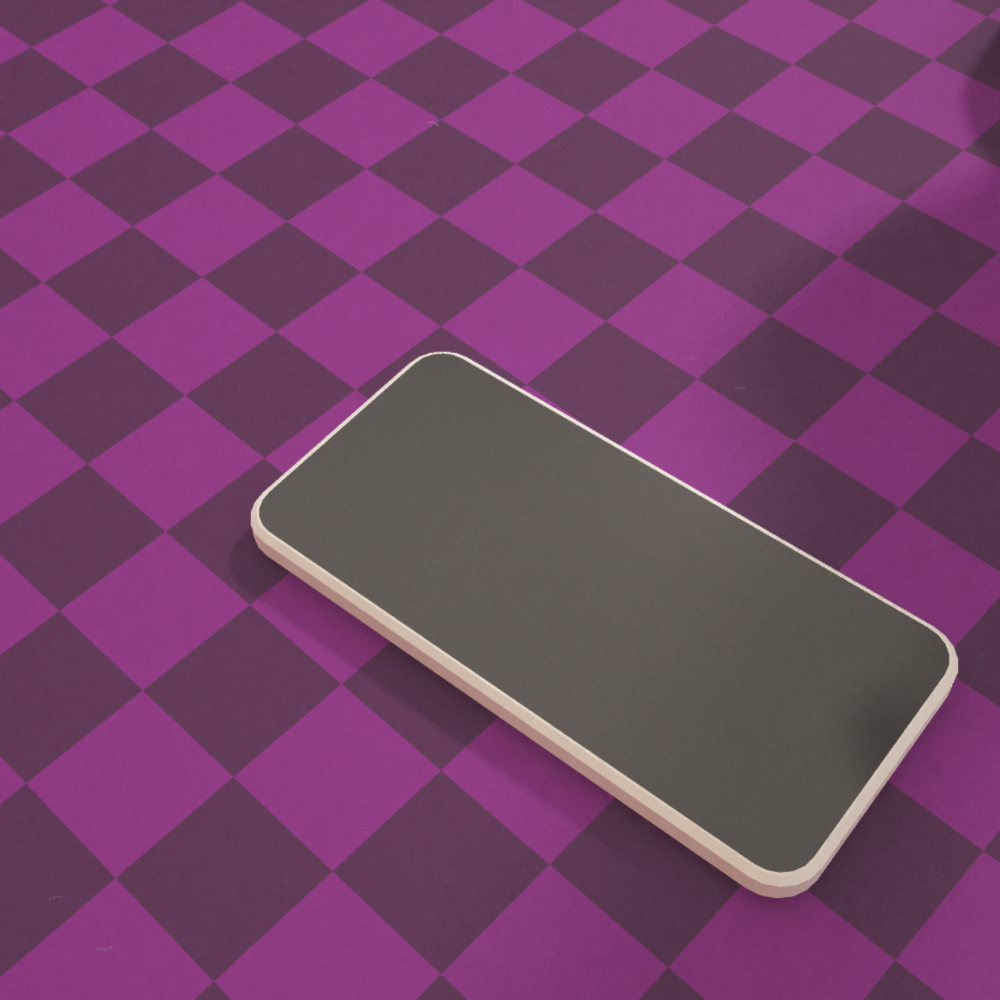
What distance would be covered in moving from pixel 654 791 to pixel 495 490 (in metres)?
0.079

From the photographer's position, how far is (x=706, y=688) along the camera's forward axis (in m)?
0.293

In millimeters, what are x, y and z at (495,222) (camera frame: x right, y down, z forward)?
(-1, -73, 391)

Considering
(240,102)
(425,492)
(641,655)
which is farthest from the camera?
(240,102)

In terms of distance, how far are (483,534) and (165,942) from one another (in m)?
0.104

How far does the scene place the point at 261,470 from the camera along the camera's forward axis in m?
0.340

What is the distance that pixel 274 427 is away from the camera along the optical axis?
348 mm

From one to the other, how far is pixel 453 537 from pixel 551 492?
2.4 centimetres

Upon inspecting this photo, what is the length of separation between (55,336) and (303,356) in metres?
0.063

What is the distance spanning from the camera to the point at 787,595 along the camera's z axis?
306 mm

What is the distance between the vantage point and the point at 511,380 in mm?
356

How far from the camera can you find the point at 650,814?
280 mm

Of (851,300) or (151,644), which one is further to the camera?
(851,300)

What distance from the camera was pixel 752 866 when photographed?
0.885 feet

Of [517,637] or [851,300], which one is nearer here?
[517,637]

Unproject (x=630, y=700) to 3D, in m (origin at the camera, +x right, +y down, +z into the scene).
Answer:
(0.026, 0.039, 0.291)

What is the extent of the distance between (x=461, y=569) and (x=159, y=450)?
0.082 metres

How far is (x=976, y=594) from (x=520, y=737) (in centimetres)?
10.3

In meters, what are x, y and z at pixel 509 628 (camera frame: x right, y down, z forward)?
(0.002, 0.026, 0.302)

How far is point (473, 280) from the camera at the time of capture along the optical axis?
37.8 centimetres

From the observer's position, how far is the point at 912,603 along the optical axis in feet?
1.030

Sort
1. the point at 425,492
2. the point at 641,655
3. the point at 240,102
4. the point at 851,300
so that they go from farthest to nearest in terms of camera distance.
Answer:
the point at 240,102, the point at 851,300, the point at 425,492, the point at 641,655
